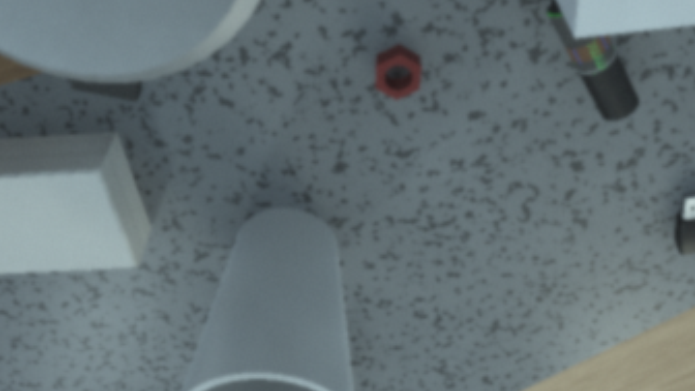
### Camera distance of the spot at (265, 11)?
24.8 centimetres

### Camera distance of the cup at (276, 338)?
23.8 centimetres

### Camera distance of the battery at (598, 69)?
24.4 centimetres

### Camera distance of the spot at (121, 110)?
27.5 centimetres

